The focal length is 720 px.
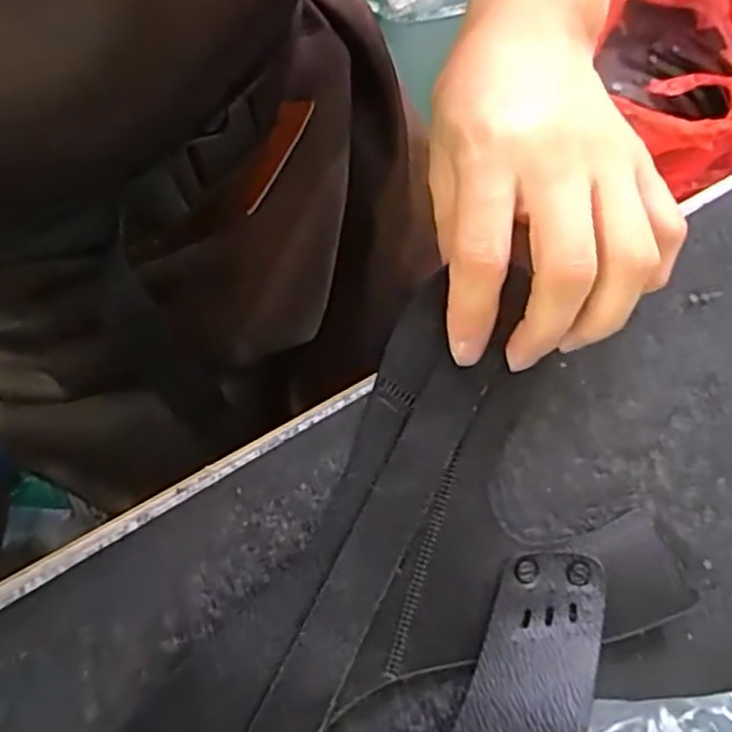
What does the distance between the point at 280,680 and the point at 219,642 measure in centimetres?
2.4

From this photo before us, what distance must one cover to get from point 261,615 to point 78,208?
0.174 meters

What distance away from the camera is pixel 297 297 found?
1.237 feet

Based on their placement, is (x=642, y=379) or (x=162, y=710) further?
(x=642, y=379)

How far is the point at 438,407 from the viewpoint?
255 millimetres

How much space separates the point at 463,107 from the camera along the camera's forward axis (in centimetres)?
23.5

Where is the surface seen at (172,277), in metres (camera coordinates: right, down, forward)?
(-0.085, -0.038, 0.312)

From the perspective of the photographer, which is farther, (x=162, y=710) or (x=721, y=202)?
(x=721, y=202)

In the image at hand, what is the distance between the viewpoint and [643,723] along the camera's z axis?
0.786 ft

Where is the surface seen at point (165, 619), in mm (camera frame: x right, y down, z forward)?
(-70, 88, 246)

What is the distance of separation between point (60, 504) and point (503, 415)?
898 mm

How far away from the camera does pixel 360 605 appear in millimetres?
242

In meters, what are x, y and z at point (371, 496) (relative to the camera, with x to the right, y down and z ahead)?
(0.001, 0.045, 0.249)

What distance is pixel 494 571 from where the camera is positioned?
251 mm

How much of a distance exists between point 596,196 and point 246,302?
0.180 m

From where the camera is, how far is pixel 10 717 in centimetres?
24.0

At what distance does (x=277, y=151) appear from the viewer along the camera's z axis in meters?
0.333

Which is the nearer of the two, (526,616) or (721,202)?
(526,616)

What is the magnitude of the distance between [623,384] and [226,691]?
0.572ft

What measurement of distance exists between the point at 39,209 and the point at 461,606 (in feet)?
0.701

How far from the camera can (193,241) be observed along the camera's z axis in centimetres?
31.3
